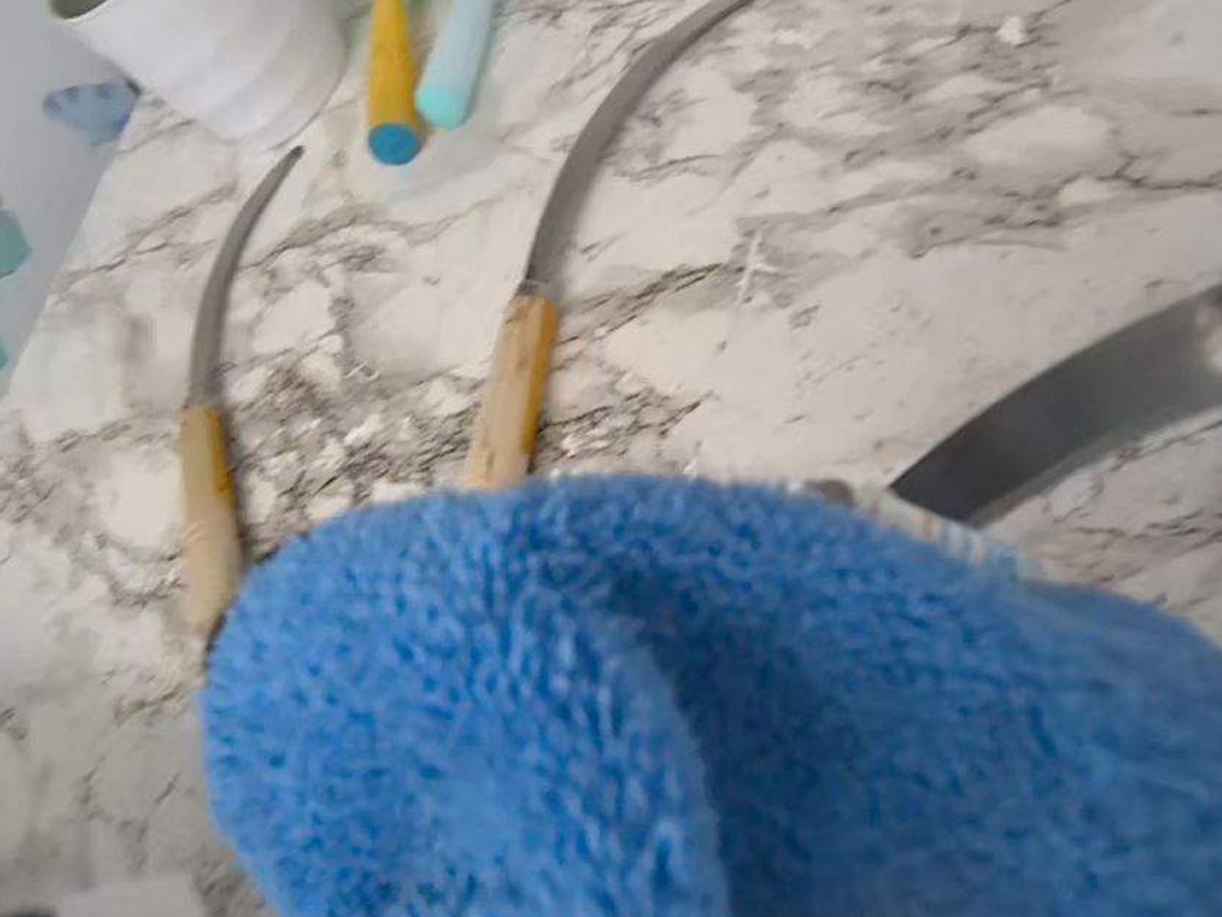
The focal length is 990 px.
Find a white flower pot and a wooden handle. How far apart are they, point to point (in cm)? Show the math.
White flower pot: pixel (216, 33), depth ≈ 49.5 cm
Wooden handle: pixel (509, 411), depth ≈ 37.8 cm
Gap in the image plane ≈ 24.8 cm
Depth gap = 49.5 − 37.8 = 11.7 cm
Total distance = √(gap in the image plane² + depth gap²) = √(24.8² + 11.7²) = 27.4 cm
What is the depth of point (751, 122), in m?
0.391
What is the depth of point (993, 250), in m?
0.317
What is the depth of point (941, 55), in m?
0.355
